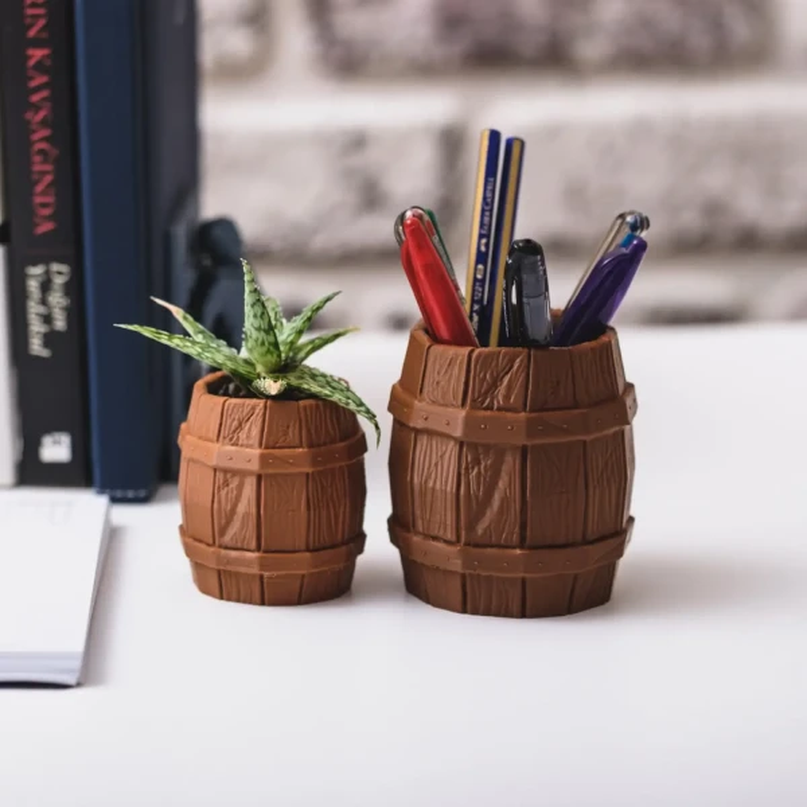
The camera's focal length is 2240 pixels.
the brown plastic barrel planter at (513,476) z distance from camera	0.807 m
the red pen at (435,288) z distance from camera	0.809 m
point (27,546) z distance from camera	0.884 m
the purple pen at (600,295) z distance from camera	0.820 m
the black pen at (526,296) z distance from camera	0.803 m
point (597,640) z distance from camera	0.815 m
